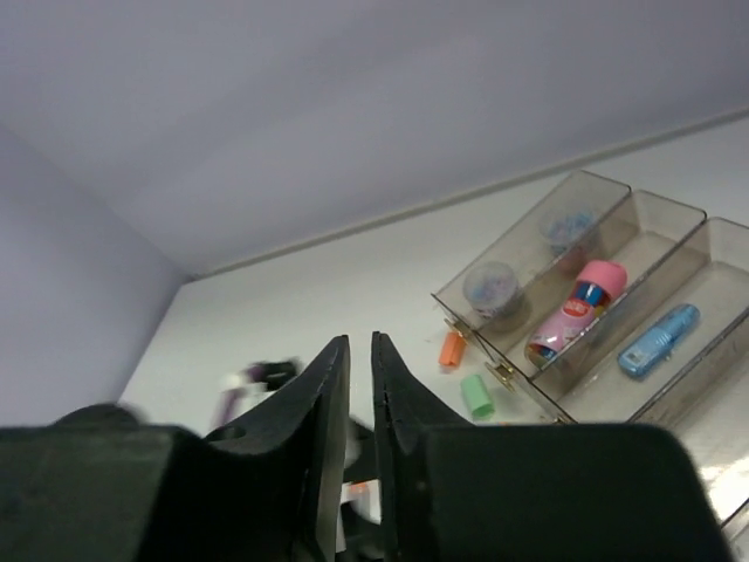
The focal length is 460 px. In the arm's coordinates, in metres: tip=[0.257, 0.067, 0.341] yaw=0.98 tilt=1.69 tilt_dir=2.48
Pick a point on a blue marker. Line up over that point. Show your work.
Blue marker: at (653, 345)
Where the gripper would land: below the image
Gap right in the image ~ 0.117 m
Gap up in the image ~ 0.168 m
Image right, in the arm's axes = (cos(yaw), sin(yaw)) = (cos(0.98), sin(0.98)) = (0.557, 0.830)
Image up, in the arm's axes = (-sin(yaw), cos(yaw)) = (-0.830, 0.557)
Move = gap right * image right + gap up * image up = 0.117 * (0.557, 0.830) + 0.168 * (-0.830, 0.557) = (-0.074, 0.191) m
Target = tip + move = (0.257, 0.067) + (-0.074, 0.191) = (0.183, 0.258) m
Distance to move = sqrt((-0.074)**2 + 0.191**2) = 0.205 m
Already lined up (within 0.02 m)? 0.205 >= 0.02, so no
